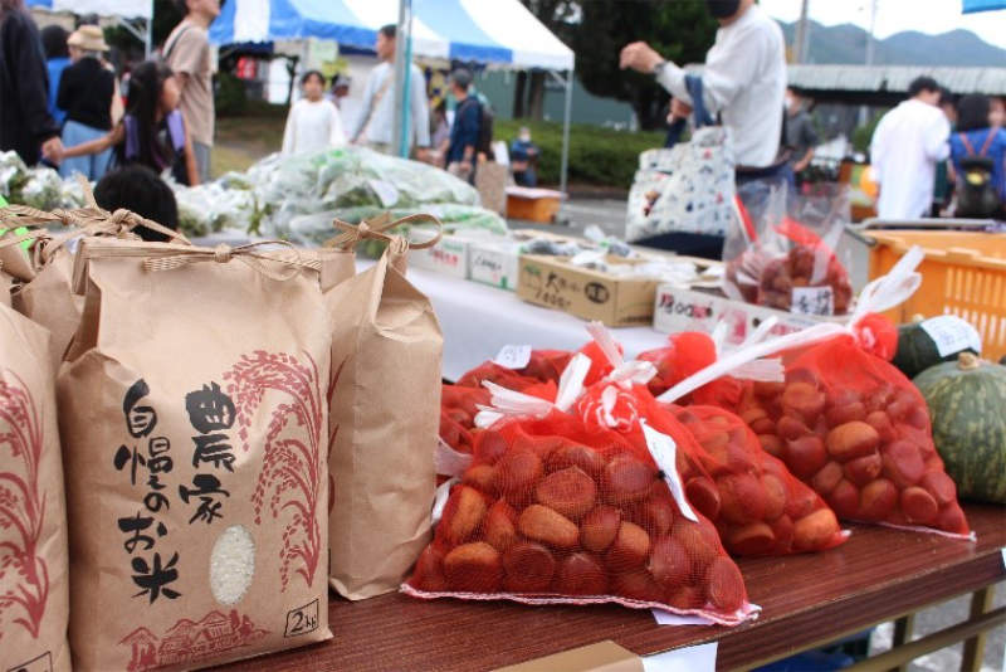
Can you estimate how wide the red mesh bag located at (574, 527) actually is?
For the red mesh bag located at (574, 527), the width is 22.0 cm.

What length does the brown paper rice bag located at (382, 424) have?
The length of the brown paper rice bag located at (382, 424) is about 26.4 cm.

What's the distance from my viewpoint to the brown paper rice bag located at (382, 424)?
The depth at the brown paper rice bag located at (382, 424) is 118.6 cm.

